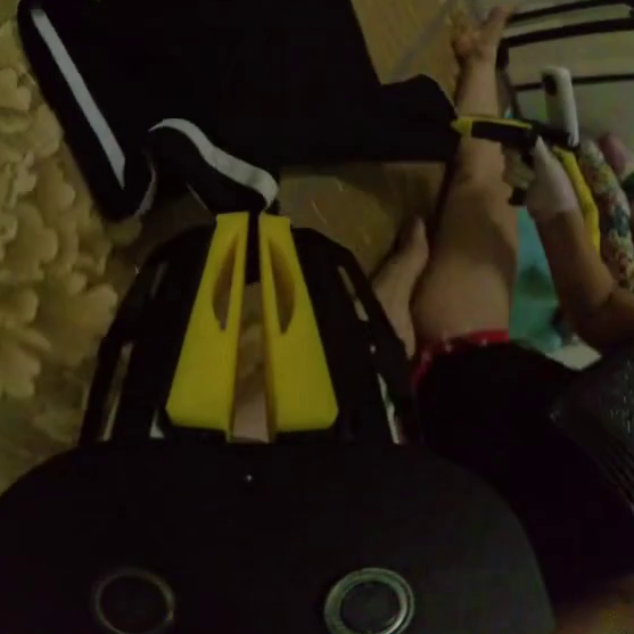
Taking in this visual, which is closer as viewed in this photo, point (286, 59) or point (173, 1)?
point (173, 1)

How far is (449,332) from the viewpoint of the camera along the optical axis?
56.0cm

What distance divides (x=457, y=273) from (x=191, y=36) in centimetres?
55.6

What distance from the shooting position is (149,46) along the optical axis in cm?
19.9

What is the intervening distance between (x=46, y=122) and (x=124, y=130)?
0.075 m

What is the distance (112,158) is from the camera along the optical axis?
21.6 centimetres

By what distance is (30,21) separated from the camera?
11.6 centimetres

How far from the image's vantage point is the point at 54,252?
0.708 ft

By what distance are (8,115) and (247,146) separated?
0.805ft

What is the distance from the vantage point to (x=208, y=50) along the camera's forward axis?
239 mm

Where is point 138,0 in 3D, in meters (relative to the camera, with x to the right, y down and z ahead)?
(-0.162, -0.295, 0.169)

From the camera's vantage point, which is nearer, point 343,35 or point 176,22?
point 176,22

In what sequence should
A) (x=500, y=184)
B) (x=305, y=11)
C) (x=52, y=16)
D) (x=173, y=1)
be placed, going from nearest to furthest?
(x=52, y=16)
(x=173, y=1)
(x=305, y=11)
(x=500, y=184)

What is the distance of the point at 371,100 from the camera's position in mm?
399

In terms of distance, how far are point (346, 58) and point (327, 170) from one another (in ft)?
0.567

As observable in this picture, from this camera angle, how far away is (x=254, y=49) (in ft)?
0.889

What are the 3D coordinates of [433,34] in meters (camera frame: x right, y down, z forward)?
(0.334, -0.670, 0.576)

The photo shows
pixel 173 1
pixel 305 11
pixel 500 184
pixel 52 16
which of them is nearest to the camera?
pixel 52 16

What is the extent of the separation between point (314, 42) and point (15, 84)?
14.33 inches

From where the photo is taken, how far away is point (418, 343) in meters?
0.576

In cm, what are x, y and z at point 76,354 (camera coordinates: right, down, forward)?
(-22.6, 4.9, 25.6)

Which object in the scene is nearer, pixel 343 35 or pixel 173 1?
pixel 173 1

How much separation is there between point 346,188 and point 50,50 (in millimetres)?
417
